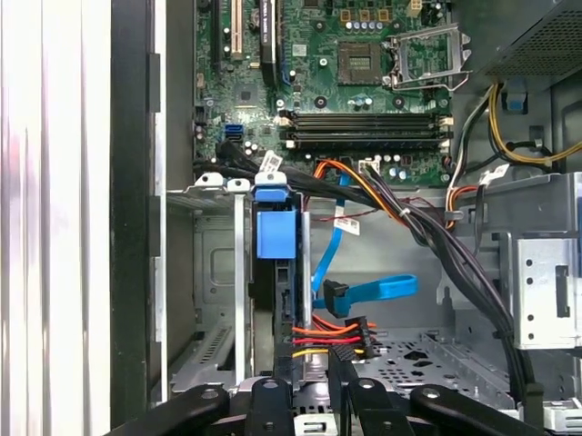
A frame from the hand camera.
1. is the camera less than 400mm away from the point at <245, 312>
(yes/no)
Yes.
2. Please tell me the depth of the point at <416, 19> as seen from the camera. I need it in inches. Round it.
Roughly 14in.
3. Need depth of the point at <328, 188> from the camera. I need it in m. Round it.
It's 0.28m away.
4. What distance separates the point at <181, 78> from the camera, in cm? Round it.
Its depth is about 30cm.
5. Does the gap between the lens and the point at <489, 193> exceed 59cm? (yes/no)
No.
